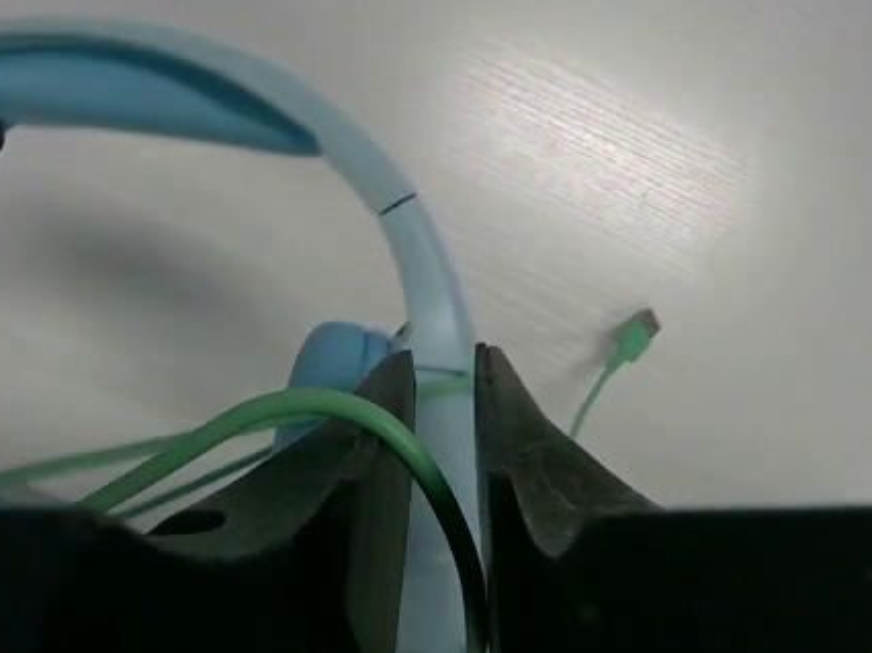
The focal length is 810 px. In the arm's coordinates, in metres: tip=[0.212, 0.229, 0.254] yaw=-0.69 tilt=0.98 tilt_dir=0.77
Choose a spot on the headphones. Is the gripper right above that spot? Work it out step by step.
Headphones: at (66, 70)
Going straight down, the gripper lands at: (390, 354)
Offset right in the image ≈ -0.080 m
Offset up in the image ≈ 0.065 m
Image right, in the arm's axes = (cos(yaw), sin(yaw)) = (cos(-0.69), sin(-0.69)) = (0.771, -0.637)
Image up, in the arm's axes = (-sin(yaw), cos(yaw)) = (0.637, 0.771)
Move = offset right · image right + offset up · image up = -0.080 · (0.771, -0.637) + 0.065 · (0.637, 0.771) = (-0.020, 0.101) m
Goal = tip + move = (0.212, 0.229) + (-0.020, 0.101) = (0.192, 0.330) m
Length of the move = √((-0.020)² + 0.101²) = 0.103 m
Lined up (within 0.02 m)? 0.103 ≥ 0.02, so no
